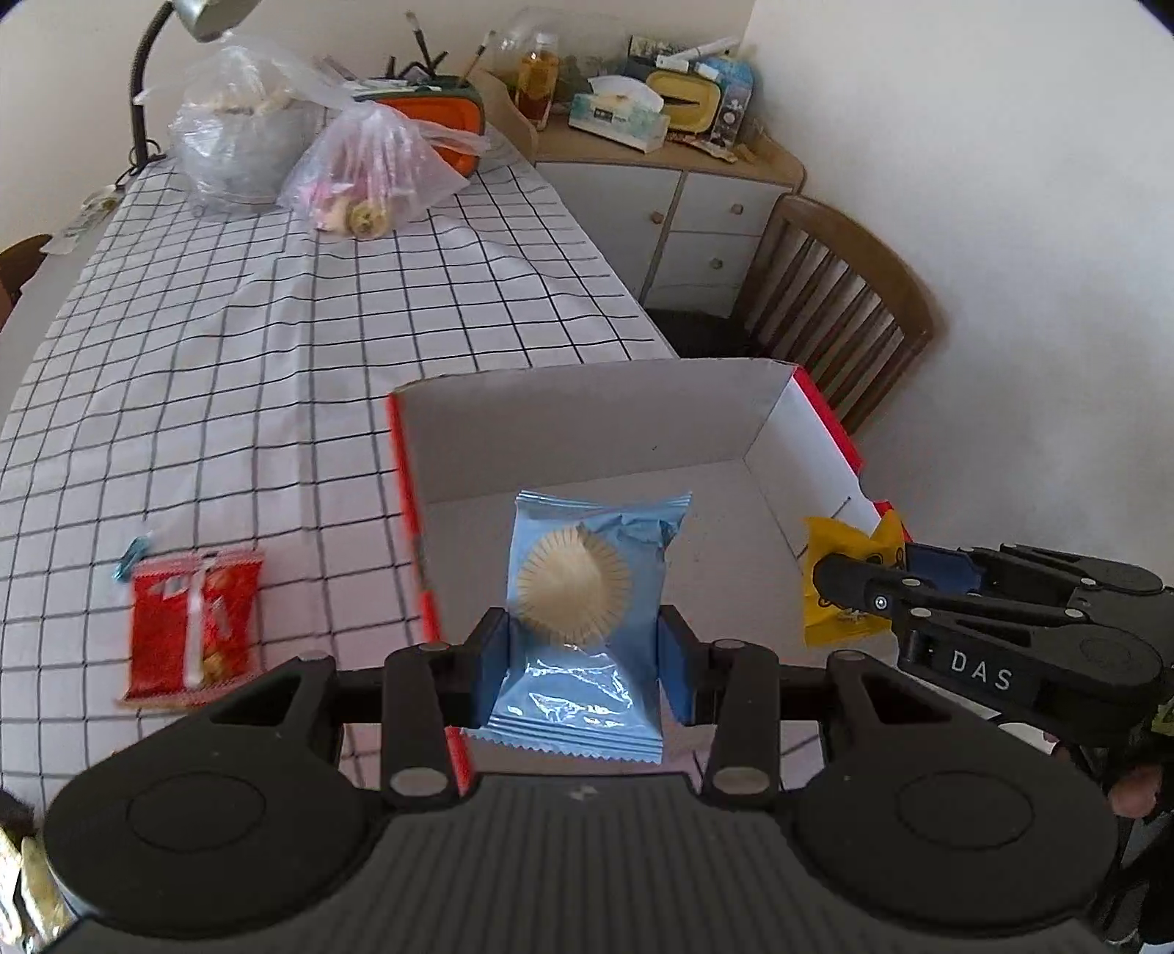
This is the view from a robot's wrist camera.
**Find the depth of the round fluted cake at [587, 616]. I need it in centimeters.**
13.6 centimeters

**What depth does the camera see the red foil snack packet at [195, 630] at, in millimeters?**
247 millimeters

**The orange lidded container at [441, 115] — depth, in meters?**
0.546 meters

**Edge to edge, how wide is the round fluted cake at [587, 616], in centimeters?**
2.9 centimeters

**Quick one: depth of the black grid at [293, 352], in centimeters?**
42.7 centimeters

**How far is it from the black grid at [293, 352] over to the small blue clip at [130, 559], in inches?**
9.1 inches

